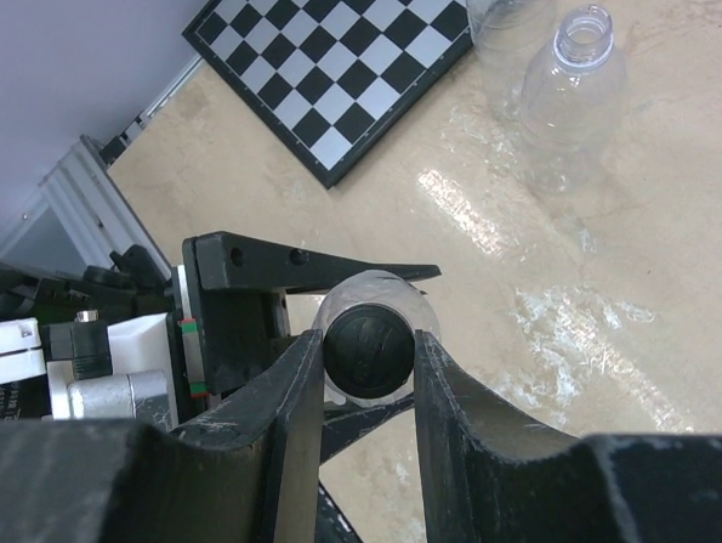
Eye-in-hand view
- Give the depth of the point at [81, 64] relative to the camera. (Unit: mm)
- 585 mm
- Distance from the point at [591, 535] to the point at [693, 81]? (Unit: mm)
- 513 mm
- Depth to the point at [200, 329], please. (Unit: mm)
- 178 mm
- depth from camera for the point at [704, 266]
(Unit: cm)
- 39.0 cm
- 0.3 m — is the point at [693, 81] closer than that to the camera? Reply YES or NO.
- NO
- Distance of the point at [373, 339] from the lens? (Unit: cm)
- 15.0 cm
